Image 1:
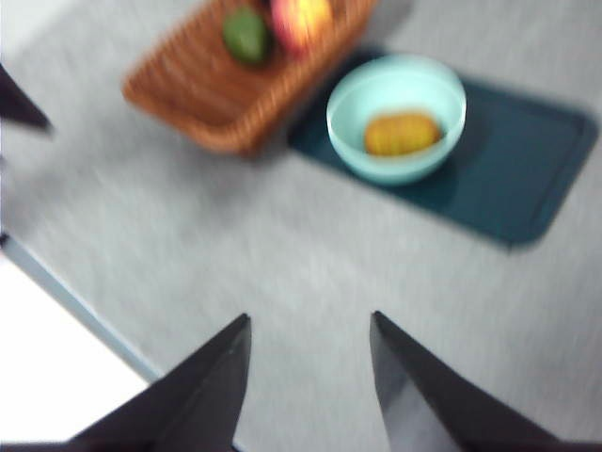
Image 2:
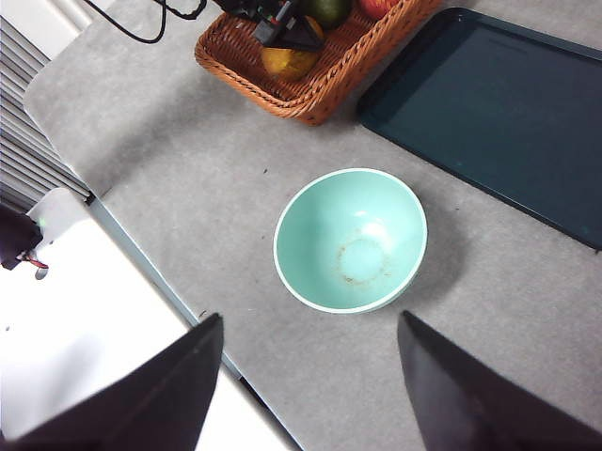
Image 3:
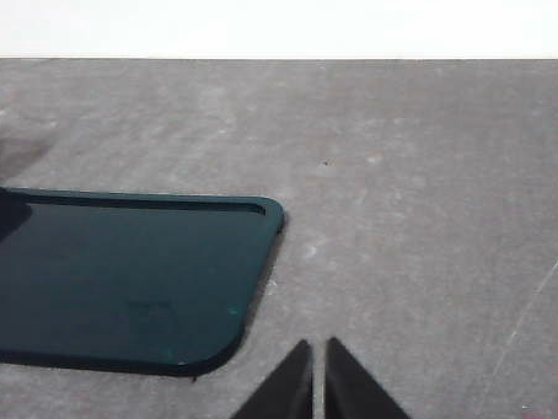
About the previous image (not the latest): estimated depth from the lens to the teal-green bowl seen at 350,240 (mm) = 381
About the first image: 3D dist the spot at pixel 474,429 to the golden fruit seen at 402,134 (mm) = 336
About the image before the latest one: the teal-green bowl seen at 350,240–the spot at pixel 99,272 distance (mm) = 279
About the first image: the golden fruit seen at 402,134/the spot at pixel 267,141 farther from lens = spot at pixel 267,141
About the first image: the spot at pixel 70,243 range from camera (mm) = 467
